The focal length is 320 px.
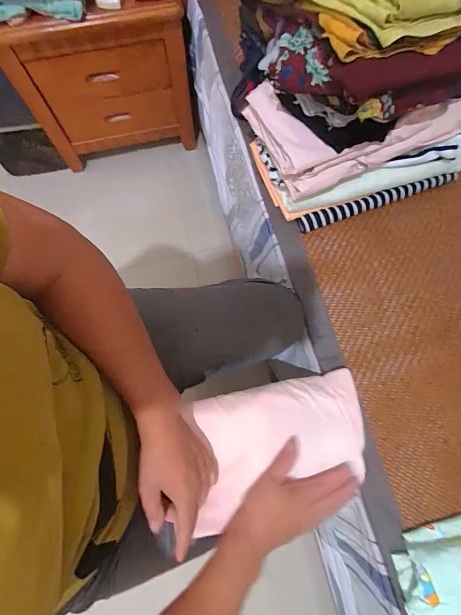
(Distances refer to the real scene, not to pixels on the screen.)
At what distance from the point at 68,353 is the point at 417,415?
499 mm

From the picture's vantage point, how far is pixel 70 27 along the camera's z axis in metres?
0.729

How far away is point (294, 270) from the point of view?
0.581 metres

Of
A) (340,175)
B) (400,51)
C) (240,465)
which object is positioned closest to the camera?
(400,51)

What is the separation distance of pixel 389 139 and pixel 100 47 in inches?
31.15

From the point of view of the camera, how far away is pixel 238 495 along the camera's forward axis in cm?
40.3

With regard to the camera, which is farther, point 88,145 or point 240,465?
point 88,145

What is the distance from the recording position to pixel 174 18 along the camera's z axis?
75.2 cm

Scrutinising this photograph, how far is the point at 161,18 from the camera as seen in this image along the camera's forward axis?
29.04 inches

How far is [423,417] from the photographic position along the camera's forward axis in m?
0.512

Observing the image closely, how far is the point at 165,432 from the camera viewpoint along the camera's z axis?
0.355m

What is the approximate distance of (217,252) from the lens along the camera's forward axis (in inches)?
42.49

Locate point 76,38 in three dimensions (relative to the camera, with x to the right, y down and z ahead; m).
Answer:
(-0.389, -0.680, 0.755)

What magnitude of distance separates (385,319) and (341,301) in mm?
78

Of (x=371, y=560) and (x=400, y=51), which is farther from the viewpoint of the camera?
(x=371, y=560)

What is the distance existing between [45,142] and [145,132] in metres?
0.340

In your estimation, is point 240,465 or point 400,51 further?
point 240,465

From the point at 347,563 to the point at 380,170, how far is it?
691 mm

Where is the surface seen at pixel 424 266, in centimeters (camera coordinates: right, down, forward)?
(34.5, -7.6, 57.6)

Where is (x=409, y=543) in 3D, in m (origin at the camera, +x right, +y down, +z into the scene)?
(0.239, 0.313, 0.464)

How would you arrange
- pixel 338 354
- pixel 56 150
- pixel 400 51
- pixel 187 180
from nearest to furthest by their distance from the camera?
1. pixel 400 51
2. pixel 338 354
3. pixel 56 150
4. pixel 187 180

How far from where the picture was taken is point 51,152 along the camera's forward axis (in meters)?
1.089

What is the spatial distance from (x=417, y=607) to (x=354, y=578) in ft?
0.615
